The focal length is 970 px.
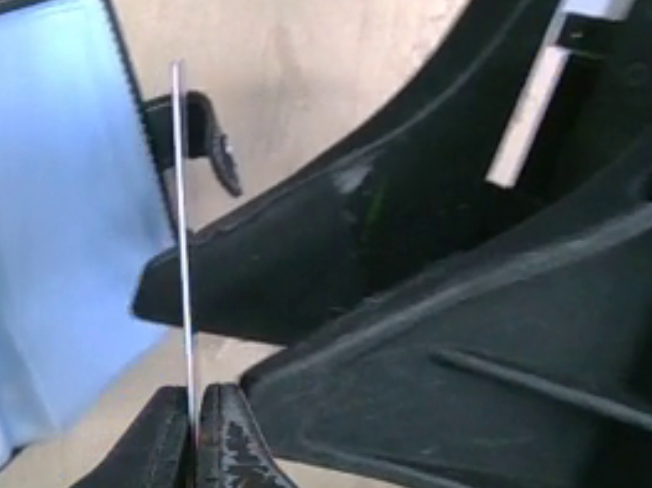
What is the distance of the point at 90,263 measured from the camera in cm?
24.2

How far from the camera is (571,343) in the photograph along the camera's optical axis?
17.4 cm

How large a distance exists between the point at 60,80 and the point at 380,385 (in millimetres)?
124

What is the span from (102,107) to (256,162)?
0.091 m

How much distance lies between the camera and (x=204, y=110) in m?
0.274

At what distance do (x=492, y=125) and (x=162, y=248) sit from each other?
0.099m

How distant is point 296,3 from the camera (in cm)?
36.0

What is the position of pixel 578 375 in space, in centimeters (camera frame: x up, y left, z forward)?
(-2.4, -4.5, 17.7)

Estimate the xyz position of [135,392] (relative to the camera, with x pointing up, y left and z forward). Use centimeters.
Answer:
(-4.2, 5.4, 27.1)

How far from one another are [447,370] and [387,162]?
61mm

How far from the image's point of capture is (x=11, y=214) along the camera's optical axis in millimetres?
219

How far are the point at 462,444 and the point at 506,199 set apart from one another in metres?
0.072

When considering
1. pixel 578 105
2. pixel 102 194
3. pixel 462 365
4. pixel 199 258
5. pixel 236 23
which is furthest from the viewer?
pixel 236 23

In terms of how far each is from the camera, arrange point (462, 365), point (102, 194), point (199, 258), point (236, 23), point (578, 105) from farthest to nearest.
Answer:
point (236, 23) > point (102, 194) > point (578, 105) > point (199, 258) > point (462, 365)

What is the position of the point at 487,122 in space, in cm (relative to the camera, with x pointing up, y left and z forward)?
(2.7, -3.6, 22.0)

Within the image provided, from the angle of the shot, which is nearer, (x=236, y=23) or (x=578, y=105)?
(x=578, y=105)

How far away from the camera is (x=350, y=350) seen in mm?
156

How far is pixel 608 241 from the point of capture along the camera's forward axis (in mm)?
164

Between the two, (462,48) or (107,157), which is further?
(107,157)

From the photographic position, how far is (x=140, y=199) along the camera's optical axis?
260 mm

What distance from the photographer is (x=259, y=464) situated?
107mm

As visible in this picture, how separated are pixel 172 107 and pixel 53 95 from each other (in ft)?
0.150

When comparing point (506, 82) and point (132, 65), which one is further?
point (132, 65)
